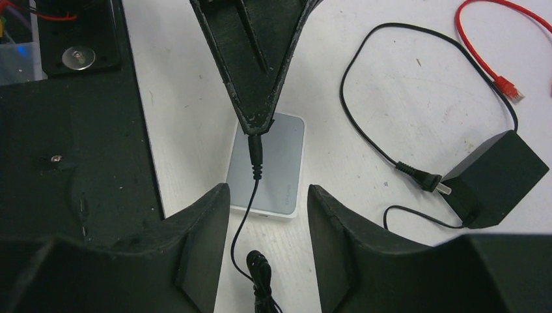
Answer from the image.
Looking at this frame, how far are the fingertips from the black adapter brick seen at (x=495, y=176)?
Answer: My estimate: 26.5 cm.
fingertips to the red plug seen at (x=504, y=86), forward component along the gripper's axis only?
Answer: Estimated 22.8 cm.
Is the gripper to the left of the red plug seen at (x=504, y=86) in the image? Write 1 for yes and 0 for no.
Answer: 1
